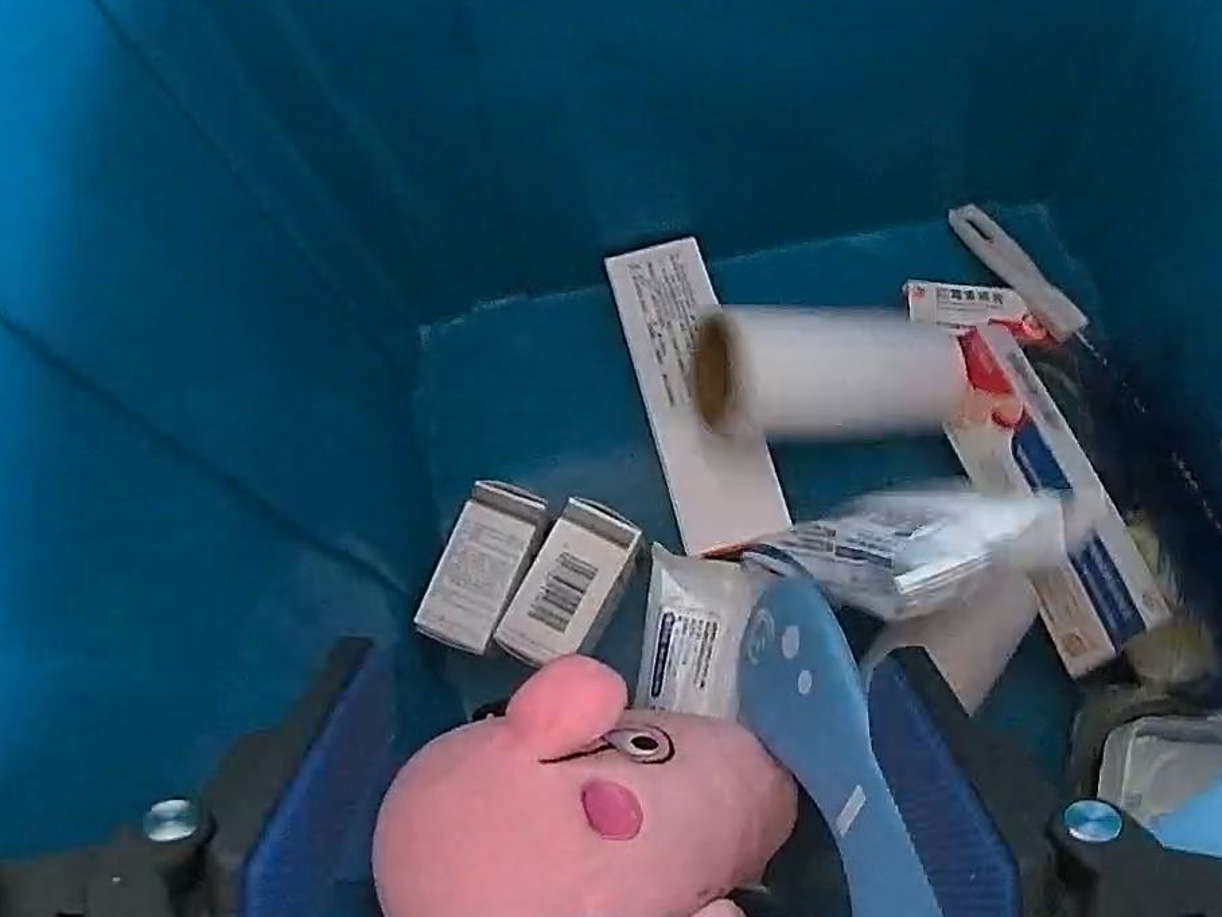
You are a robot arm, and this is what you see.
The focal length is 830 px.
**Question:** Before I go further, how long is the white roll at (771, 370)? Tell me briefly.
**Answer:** In real life, the white roll at (771, 370) is about 10.8 cm long.

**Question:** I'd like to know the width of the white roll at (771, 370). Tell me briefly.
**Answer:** The real-world width of the white roll at (771, 370) is close to 4.7 cm.

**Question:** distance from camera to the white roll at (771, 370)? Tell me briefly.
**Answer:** Along the camera's viewing axis, the white roll at (771, 370) is 29.4 cm out.

